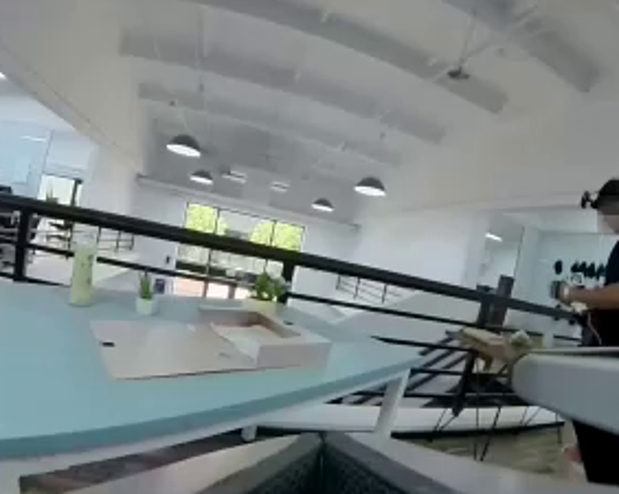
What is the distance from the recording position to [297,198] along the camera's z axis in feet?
25.18

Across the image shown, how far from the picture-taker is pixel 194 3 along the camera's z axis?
3489 mm

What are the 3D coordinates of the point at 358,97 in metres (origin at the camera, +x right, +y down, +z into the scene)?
(0.811, -2.525, 5.381)

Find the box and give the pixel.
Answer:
(264,341)

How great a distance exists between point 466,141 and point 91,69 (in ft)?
19.50

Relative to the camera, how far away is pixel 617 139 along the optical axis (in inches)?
111.01

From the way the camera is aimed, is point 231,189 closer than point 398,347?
No

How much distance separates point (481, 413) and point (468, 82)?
4.25m

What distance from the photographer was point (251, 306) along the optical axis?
1.13 m

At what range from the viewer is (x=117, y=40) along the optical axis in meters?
4.50

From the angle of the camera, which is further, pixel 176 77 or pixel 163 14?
pixel 176 77

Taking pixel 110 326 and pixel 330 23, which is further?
pixel 330 23

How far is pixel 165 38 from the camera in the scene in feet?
14.84

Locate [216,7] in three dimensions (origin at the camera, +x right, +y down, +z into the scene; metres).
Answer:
(-1.113, -2.863, 3.511)

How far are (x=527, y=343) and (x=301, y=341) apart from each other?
1889mm

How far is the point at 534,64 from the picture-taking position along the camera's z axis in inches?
129.67

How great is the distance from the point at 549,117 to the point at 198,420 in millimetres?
5182

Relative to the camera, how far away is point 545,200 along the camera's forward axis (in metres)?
3.65
